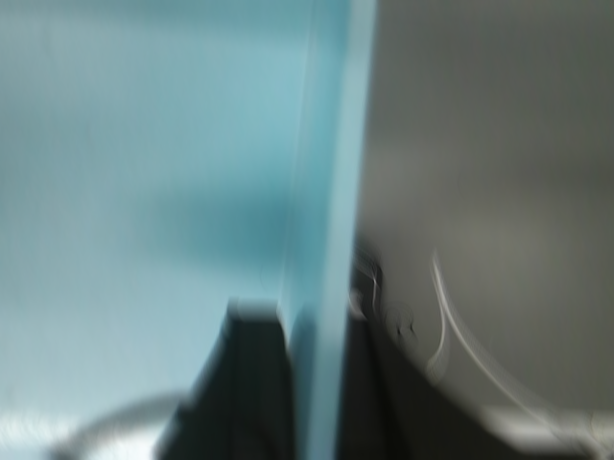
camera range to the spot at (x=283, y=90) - 163 mm
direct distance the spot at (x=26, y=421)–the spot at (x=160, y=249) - 78 mm
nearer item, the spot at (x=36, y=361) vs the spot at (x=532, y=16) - the spot at (x=36, y=361)
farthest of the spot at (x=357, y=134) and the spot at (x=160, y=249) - the spot at (x=160, y=249)
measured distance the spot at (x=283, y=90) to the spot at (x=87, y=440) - 148 mm
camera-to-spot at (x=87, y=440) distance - 178 mm
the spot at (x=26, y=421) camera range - 167 mm
